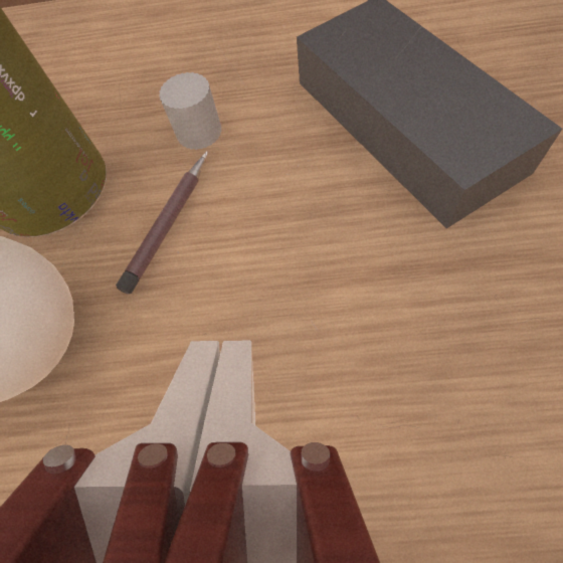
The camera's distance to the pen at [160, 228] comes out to 20.9 cm.
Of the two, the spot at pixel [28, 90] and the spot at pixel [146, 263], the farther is the spot at pixel [146, 263].
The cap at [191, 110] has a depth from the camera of 21.6 cm.
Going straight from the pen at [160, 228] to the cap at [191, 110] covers 6.3 cm.
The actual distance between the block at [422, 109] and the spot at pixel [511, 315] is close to 10.1 cm.
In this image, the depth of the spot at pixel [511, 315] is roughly 18.1 cm.
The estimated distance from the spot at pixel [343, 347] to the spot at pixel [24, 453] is 13.9 cm.
